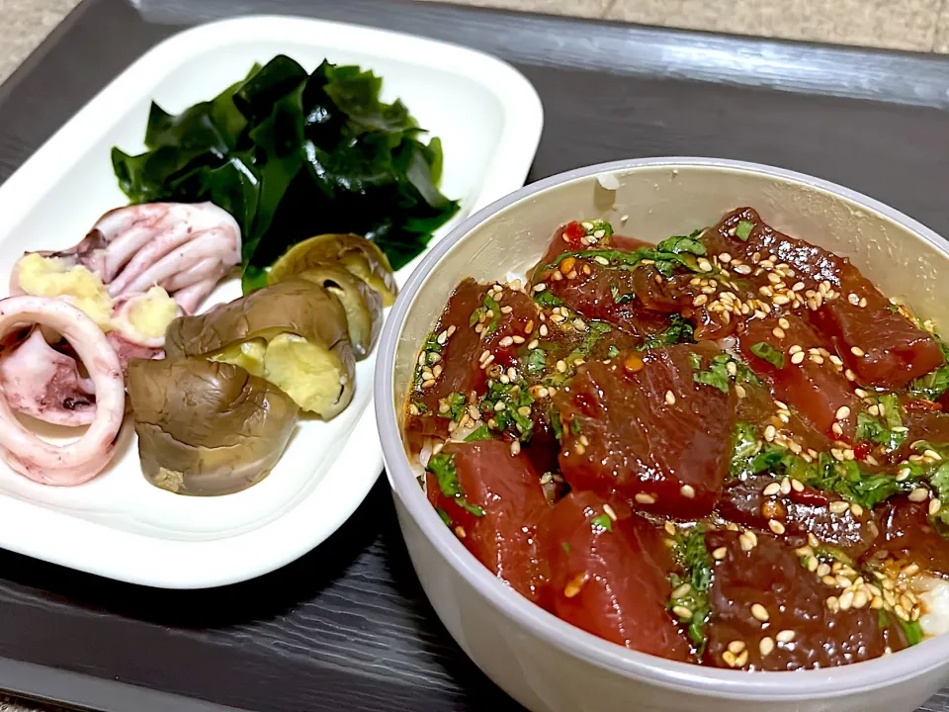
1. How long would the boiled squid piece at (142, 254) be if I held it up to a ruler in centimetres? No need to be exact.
6 centimetres
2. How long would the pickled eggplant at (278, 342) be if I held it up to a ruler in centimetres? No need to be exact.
4 centimetres
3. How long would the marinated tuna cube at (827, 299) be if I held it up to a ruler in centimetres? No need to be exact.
5 centimetres
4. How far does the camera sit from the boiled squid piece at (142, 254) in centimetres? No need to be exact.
33 centimetres
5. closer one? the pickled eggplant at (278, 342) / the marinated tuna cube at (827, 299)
the marinated tuna cube
